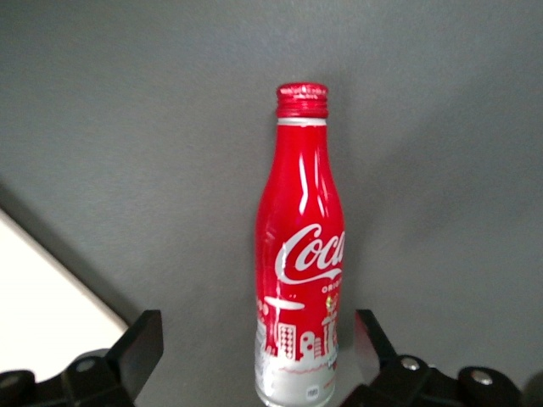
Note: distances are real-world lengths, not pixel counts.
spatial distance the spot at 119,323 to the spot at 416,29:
10.3 in.
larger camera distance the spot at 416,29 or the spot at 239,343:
The spot at 239,343.
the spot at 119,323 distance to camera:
8.6 in.
